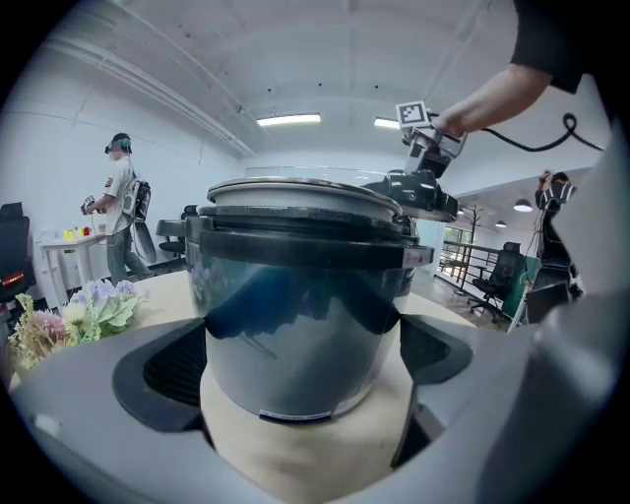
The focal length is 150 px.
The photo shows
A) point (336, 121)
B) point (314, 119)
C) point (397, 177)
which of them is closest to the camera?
point (397, 177)

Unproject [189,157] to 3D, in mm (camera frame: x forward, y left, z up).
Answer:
(2201, 2486, 1881)

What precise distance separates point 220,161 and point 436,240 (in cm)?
602.4

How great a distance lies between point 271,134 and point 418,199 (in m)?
4.796

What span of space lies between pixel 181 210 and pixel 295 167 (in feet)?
9.400

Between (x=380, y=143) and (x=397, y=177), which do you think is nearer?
(x=397, y=177)

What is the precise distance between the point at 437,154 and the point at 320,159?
12.724 feet

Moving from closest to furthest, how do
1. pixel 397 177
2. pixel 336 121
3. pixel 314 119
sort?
pixel 397 177
pixel 314 119
pixel 336 121

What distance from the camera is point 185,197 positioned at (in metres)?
2.367

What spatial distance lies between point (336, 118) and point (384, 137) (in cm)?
133.0

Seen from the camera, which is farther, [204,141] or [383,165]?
[383,165]

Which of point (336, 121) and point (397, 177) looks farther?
point (336, 121)

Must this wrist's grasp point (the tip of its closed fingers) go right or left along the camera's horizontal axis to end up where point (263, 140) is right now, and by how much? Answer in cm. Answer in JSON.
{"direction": "left", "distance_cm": 139.9}

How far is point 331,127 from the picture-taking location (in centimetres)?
323.0

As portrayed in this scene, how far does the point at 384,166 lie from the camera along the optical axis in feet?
10.695

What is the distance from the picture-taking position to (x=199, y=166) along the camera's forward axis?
2496mm

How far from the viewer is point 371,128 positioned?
10.052 feet

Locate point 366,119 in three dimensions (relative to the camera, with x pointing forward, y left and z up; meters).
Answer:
(2.798, -1.339, 3.202)

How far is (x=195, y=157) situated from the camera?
233.8cm

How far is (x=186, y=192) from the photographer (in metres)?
2.364

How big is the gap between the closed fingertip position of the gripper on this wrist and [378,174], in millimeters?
4124

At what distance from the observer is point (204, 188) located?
2.775 metres

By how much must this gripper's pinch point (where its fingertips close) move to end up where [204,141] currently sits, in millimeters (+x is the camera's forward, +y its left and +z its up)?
(2299, 2400, 2485)

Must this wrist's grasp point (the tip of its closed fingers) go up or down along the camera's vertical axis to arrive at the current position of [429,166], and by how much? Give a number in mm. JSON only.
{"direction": "up", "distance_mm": 251}

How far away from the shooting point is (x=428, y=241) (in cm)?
339.3

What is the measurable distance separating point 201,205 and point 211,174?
2.564 ft

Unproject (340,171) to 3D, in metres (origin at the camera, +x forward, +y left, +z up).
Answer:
(3.463, -0.715, 1.995)
